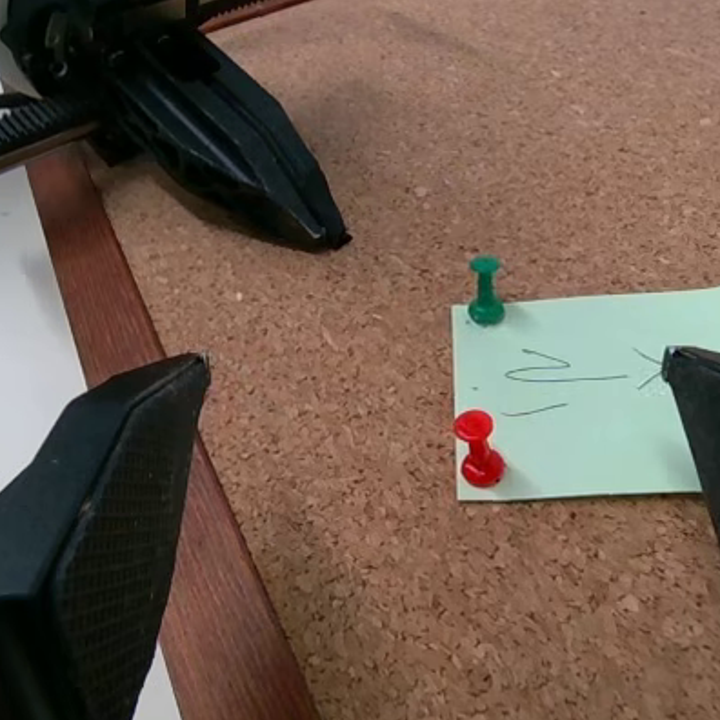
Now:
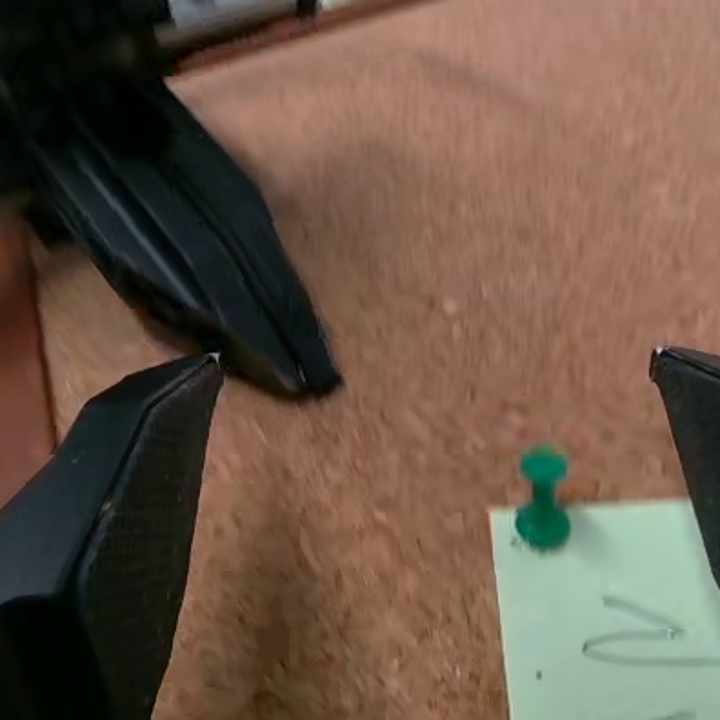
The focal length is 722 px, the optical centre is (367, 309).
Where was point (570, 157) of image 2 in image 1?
[512, 89]
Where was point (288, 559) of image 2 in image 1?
[315, 343]
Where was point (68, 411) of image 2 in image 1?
[143, 273]
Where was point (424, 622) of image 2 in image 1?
[409, 368]
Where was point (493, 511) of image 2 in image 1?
[453, 306]
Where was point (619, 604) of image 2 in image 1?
[532, 352]
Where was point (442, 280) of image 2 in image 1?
[415, 175]
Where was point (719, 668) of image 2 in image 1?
[590, 381]
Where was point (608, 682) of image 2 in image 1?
[527, 390]
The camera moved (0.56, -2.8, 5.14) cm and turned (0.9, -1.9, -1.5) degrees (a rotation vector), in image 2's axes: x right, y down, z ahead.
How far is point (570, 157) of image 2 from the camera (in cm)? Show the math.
Same point in image 1: (512, 89)
Lens distortion: small
With the camera's turn undone = (512, 89) rotated by (-0.9, 1.9, 1.5) degrees = (542, 104)
Shift in y = 104 - 157 = -53 px
Pixels from centre = 104 - 309 = -205 px
Depth = (focal length * move down - pixels from centre * move ahead) / shift = (722 * (-2.8) - (-205) * 5.14) / (-53) = (-2021.6 - (-1053.7)) / (-53) = -967.9 / (-53) = 18.3 cm
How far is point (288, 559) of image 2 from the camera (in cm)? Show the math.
Same point in image 1: (315, 343)
Lens distortion: small
With the camera's turn undone = (315, 343) rotated by (-0.9, 1.9, 1.5) degrees = (338, 353)
Shift in y = 353 - 559 = -206 px
Pixels from centre = 353 - 309 = 44 px
Depth = (focal length * move down - pixels from centre * move ahead) / shift = (722 * (-2.8) - 44 * 5.14) / (-206) = (-2021.6 - 226.16) / (-206) = -2247.76 / (-206) = 10.9 cm
